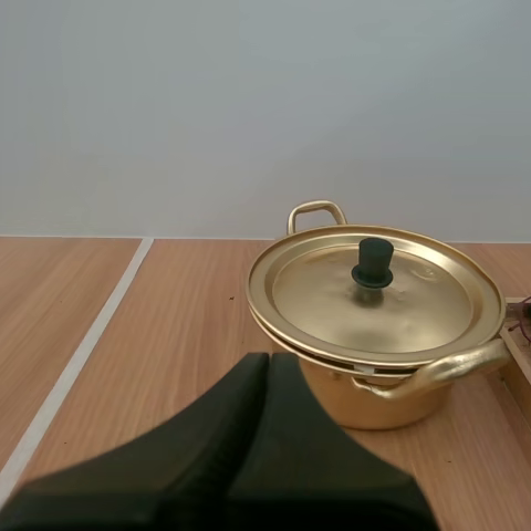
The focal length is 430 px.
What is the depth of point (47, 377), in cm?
30.4
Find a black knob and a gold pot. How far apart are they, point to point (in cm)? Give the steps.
Black knob: pixel (372, 273), depth ≈ 28.2 cm
Gold pot: pixel (387, 314), depth ≈ 26.1 cm
Gap in the image plane ≈ 2.5 cm
Depth gap = 28.2 − 26.1 = 2.1 cm
Straight-line distance = √(gap in the image plane² + depth gap²) = √(2.5² + 2.1²) = 3.3 cm
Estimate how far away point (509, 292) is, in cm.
42.6
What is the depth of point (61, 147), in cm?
43.3
